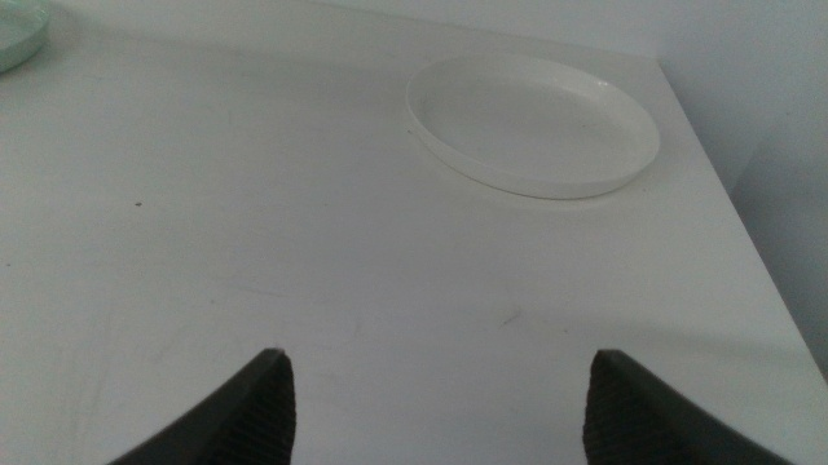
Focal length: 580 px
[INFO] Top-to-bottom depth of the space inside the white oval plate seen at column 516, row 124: 1.6 cm
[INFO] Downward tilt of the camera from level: 39 degrees
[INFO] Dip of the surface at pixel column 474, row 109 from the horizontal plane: 1 degree
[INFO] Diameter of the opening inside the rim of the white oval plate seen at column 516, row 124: 17.6 cm
